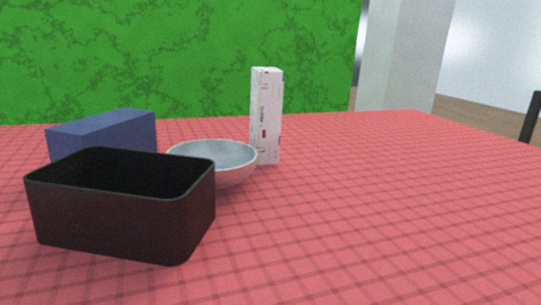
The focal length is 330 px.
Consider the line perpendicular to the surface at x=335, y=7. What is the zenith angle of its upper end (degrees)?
90°
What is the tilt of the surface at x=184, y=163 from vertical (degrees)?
0°
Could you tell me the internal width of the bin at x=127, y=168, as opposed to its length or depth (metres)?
0.08 m
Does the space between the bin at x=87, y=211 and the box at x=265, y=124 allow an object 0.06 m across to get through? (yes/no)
yes
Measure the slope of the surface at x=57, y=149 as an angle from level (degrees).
90°
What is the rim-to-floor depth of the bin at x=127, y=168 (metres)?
0.05 m
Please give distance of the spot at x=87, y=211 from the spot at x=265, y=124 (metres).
0.22 m
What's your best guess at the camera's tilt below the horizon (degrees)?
20°
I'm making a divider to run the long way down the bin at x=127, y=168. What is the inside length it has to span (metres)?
0.12 m
